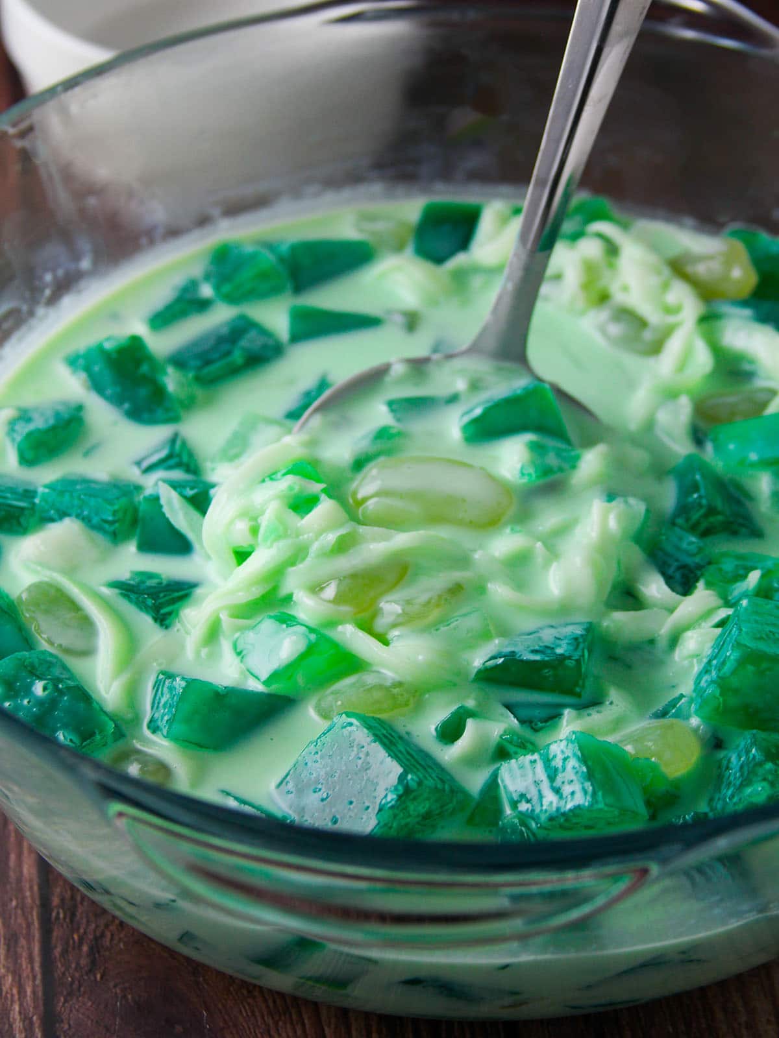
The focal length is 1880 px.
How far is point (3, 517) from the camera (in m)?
0.39
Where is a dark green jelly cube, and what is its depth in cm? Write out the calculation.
Location: (370, 782)
Edge pixels: (289, 771), (470, 798)
Span in the image = √((470 - 289)² + (798 - 771)²) = 183 px
True span ≈ 3.0 cm
Distance = focal length × true span / span in the image = 1880 × 3.0 / 183 = 30.8 cm
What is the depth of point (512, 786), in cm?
31.4
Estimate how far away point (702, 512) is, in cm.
37.9
